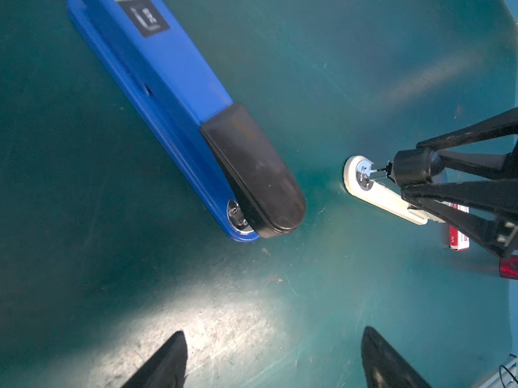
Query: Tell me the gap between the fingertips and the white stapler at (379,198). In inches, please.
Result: 7.0
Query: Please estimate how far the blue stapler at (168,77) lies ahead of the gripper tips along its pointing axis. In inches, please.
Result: 1.8
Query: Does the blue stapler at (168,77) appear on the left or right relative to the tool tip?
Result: left
